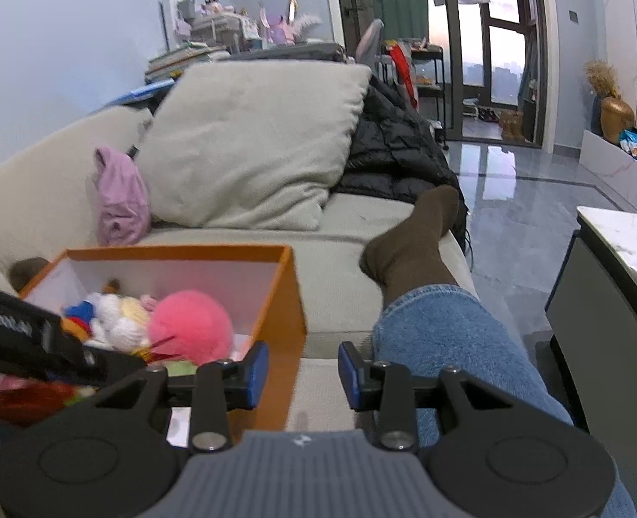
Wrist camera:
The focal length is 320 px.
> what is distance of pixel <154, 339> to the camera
Around 264 millimeters
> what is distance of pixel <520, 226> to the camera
Around 1265 millimeters
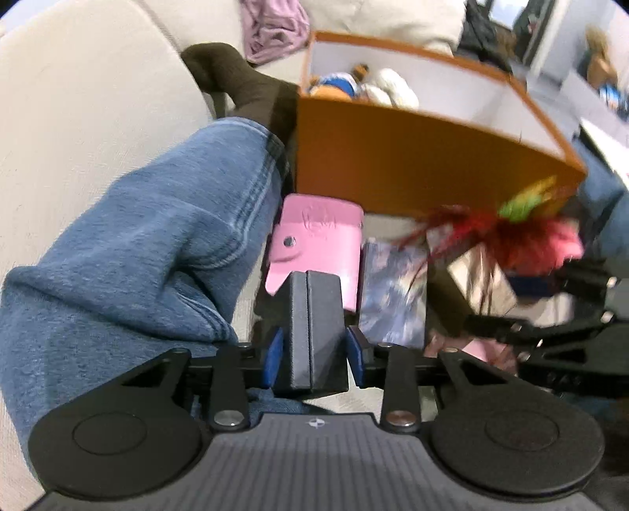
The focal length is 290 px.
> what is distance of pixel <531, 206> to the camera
Around 204 millimeters
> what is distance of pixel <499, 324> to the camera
Around 155 millimeters
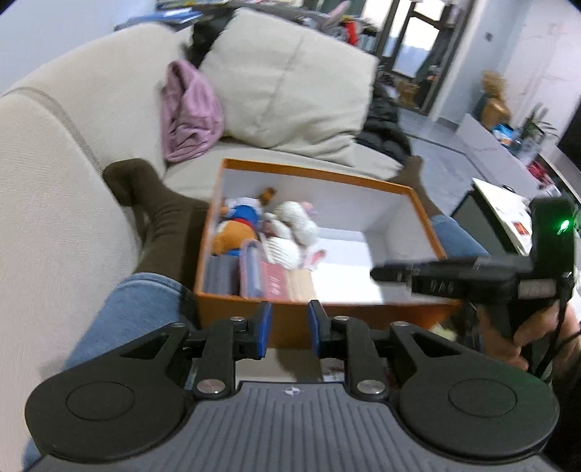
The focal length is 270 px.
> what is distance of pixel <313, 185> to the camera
Around 410 millimeters
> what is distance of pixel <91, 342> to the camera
Around 176 millimeters
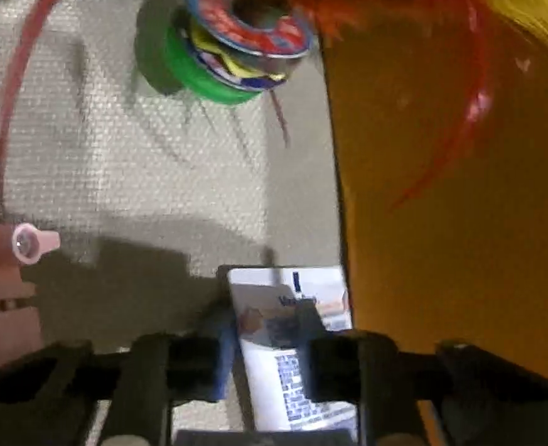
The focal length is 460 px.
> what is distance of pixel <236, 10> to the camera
Around 143 millimeters
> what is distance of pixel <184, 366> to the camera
Around 92 millimeters
